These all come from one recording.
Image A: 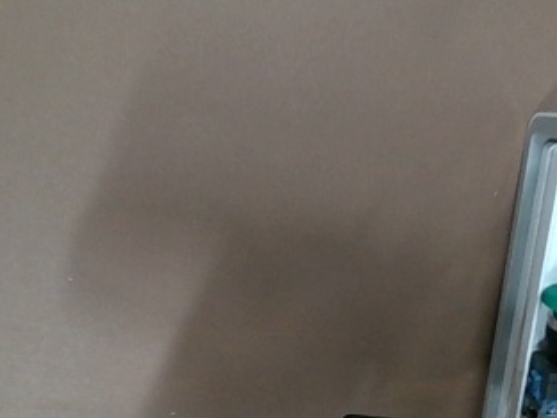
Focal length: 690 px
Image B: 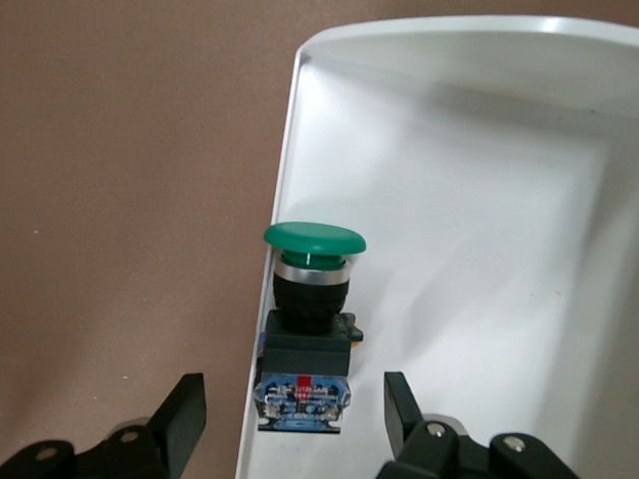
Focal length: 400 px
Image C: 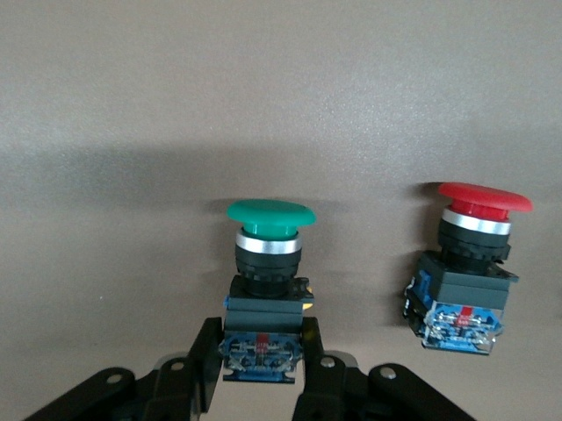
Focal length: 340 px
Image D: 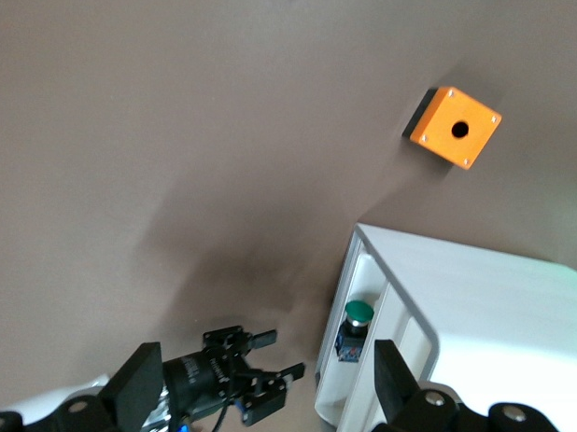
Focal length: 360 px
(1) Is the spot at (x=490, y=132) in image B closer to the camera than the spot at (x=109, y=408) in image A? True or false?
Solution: true
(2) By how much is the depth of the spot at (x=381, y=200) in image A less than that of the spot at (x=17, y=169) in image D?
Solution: 6.5 cm
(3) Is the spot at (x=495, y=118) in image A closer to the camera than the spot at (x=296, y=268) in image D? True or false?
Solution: true
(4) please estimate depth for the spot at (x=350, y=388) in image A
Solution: roughly 44.8 cm
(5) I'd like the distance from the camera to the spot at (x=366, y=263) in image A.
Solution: roughly 43.0 cm
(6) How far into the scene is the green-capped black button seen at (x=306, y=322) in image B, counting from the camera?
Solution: roughly 14.5 cm
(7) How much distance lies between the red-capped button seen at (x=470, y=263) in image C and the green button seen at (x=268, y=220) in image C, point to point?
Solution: roughly 9.4 cm
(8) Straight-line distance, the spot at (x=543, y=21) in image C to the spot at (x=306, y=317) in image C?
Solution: roughly 17.7 cm
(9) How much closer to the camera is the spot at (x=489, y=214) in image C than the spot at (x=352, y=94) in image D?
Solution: 32.3 cm
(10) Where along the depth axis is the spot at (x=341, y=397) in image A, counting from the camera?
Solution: roughly 44.9 cm
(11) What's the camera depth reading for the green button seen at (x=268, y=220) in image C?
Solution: roughly 13.9 cm
